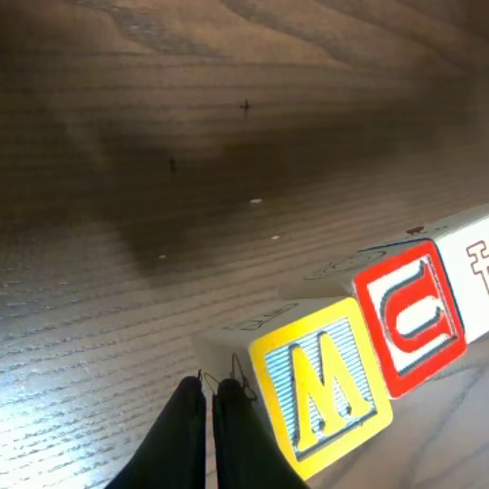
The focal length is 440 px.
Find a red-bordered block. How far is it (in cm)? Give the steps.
Position in the image: (404, 287)
Edge pixels: (392, 257), (431, 375)
Apparent span = sqrt((431 - 392)^2 + (375 - 257)^2) = 124 px
True span: about 3.0 cm
Depth = focal length * true span / apparent span = 440 * 3.0 / 124 = 10.6 cm
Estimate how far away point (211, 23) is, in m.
0.158
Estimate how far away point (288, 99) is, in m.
0.181
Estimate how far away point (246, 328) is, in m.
0.101
